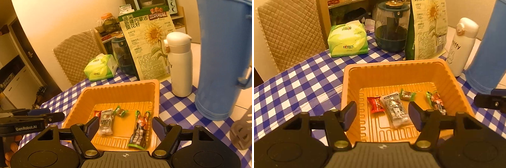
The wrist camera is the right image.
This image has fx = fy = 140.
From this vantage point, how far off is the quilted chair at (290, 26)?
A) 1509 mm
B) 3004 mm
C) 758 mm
C
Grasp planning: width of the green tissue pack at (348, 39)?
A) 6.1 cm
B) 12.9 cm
B
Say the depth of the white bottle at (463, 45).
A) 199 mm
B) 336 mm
B
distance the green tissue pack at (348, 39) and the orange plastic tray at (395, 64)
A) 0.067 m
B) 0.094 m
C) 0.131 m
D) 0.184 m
D
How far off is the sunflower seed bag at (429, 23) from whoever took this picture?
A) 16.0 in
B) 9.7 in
A
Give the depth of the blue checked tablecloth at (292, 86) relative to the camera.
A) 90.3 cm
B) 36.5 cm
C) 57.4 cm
B
